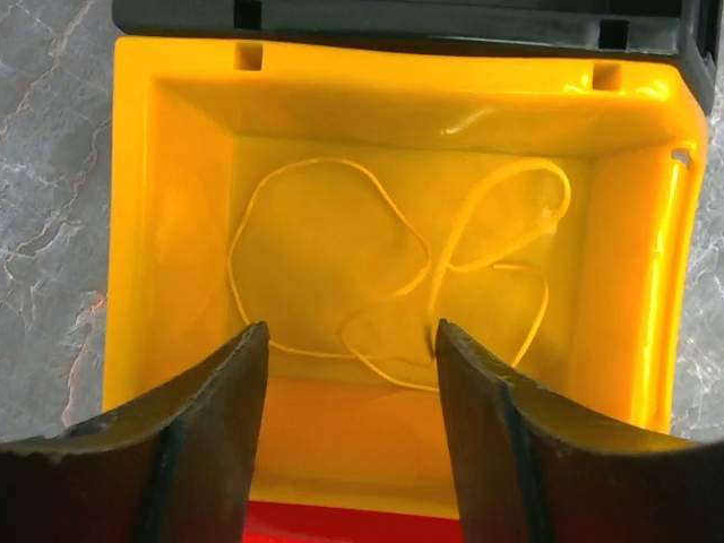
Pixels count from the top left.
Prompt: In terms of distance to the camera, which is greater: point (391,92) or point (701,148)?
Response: point (701,148)

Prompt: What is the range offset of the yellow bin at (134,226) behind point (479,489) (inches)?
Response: approximately 1.5 inches

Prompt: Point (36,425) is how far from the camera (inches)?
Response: approximately 8.4 inches

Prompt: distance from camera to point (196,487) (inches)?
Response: approximately 2.9 inches

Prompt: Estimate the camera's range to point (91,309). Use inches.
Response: approximately 8.2 inches

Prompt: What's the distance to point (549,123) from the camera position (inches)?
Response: approximately 5.6 inches

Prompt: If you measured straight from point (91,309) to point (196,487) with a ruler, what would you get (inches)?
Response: approximately 6.4 inches

